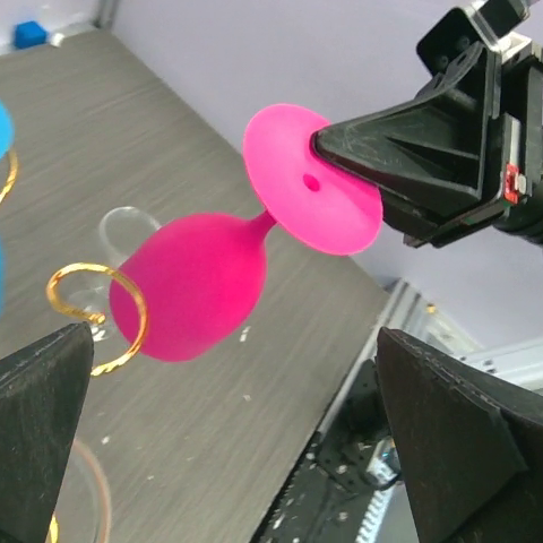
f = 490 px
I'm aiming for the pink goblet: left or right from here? Left.
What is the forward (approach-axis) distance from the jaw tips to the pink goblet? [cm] 9.1 cm.
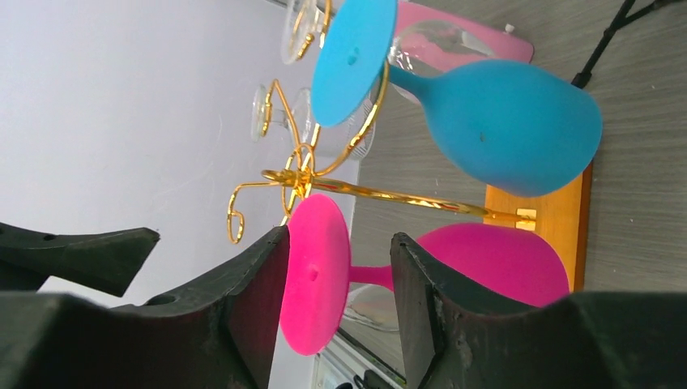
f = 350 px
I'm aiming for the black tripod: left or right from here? Right.
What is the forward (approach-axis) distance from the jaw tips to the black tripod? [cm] 28.6 cm.
